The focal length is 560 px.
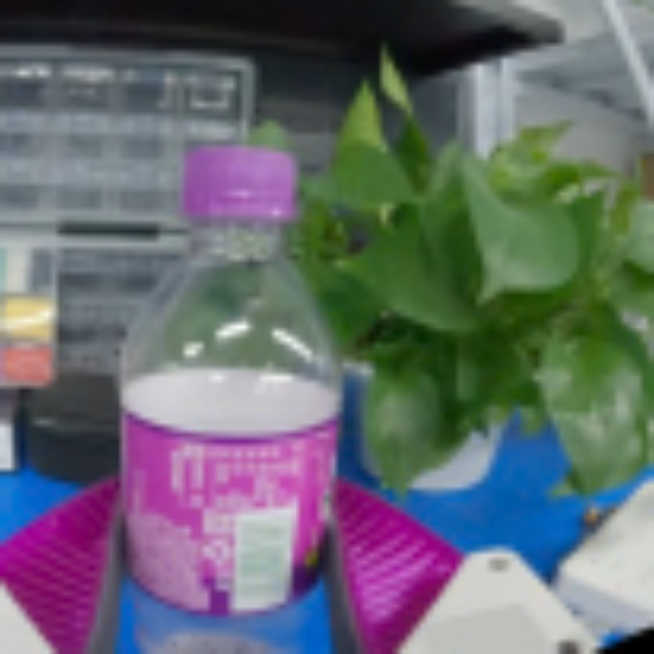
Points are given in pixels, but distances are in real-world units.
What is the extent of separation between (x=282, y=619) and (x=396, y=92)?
0.468 m

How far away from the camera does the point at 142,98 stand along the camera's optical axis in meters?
0.490

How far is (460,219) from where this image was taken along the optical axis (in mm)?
281

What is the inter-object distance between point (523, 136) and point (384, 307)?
18.6cm

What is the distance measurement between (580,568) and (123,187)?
50.6 centimetres

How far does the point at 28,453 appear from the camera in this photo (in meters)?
0.391

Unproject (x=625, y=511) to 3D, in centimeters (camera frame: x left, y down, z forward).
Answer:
(-23.5, 14.5, 36.1)

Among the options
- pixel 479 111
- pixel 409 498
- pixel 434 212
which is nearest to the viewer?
pixel 434 212

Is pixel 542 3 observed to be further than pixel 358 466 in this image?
Yes

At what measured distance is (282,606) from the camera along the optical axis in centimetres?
12.8

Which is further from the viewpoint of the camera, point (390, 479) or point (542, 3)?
point (542, 3)

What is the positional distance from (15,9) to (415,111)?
1.932 feet

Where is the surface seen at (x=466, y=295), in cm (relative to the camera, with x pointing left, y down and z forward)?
(-7.8, -1.6, 30.1)

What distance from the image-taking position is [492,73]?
2.702 feet

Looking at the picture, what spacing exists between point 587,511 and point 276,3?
562 mm

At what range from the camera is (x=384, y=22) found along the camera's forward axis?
0.547 m

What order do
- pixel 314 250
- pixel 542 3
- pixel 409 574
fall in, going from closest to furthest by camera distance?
pixel 409 574, pixel 314 250, pixel 542 3

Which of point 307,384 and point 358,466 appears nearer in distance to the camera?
point 307,384

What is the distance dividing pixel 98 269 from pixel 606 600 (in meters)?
0.515

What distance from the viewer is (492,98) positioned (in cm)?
83.6

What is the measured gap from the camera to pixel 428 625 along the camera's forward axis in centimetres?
8.9

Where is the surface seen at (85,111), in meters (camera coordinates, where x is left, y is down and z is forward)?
(0.228, -0.207, 0.470)

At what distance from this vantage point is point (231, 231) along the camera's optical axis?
0.119 m
